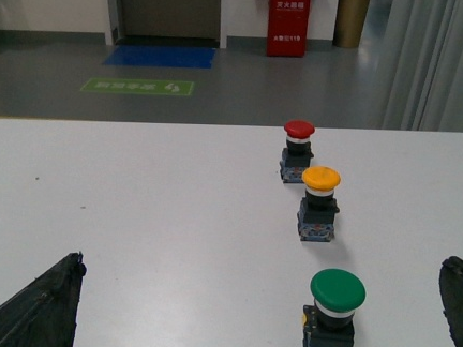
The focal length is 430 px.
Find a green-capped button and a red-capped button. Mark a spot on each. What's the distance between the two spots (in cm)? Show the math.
Green-capped button: at (338, 289), depth ≈ 29.1 cm
Red-capped button: at (297, 129), depth ≈ 52.3 cm
Difference across the image ≈ 13.4 cm
Depth difference = 52.3 - 29.1 = 23.2 cm
Total distance = √(difference across the image² + depth difference²) = √(13.4² + 23.2²) = 26.8 cm
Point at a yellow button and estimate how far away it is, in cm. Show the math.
Position in the image: (320, 178)
Opposite edges: (302, 178), (340, 178)
Size in the image = 340 - 302 = 38 px
Real size ≈ 3.6 cm
Distance from the camera = focal length × real size / size in the image = 430 × 3.6 / 38 = 40.7 cm
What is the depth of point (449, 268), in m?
0.096
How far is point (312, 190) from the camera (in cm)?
42.2
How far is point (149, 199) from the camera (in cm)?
51.9
